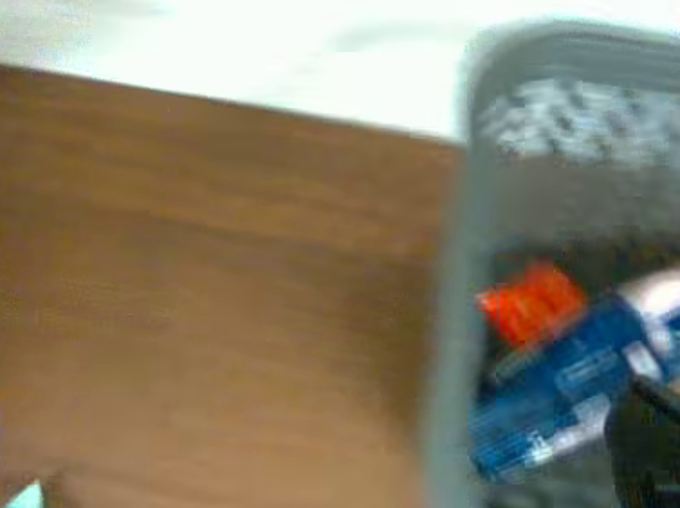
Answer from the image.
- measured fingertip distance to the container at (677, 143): 38 cm.
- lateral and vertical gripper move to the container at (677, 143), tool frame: 23 cm right, 6 cm down.
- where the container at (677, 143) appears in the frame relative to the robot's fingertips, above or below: Above.
